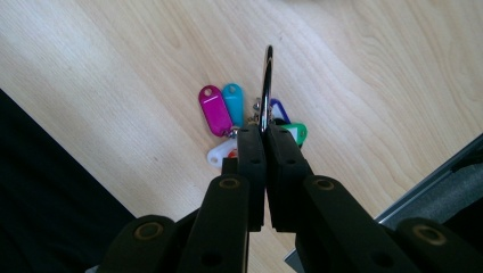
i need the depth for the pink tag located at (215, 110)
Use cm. 21.9 centimeters.
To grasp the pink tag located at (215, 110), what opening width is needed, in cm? 1.8 centimeters.
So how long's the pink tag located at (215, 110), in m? 0.046 meters.
